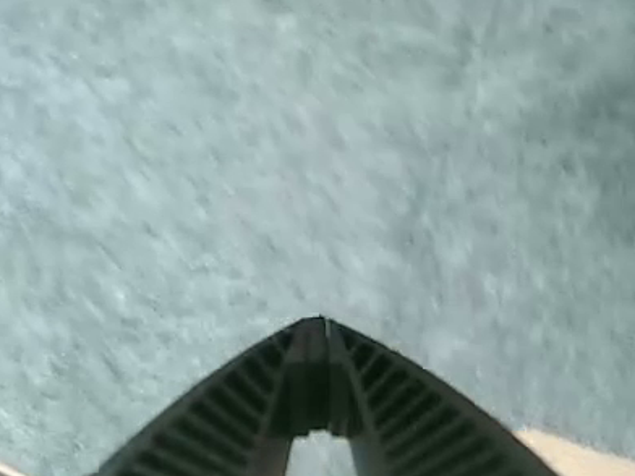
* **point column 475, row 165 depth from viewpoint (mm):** 238
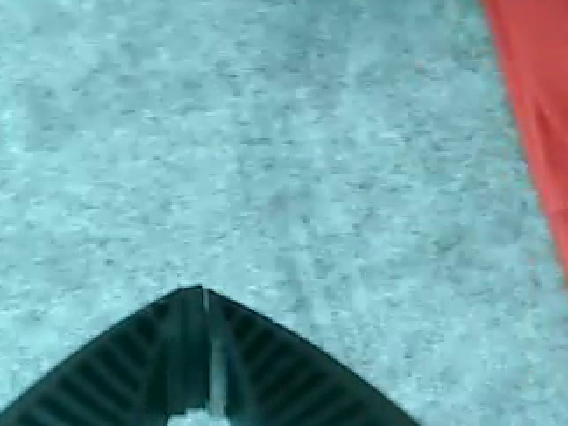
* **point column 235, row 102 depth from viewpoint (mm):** 210
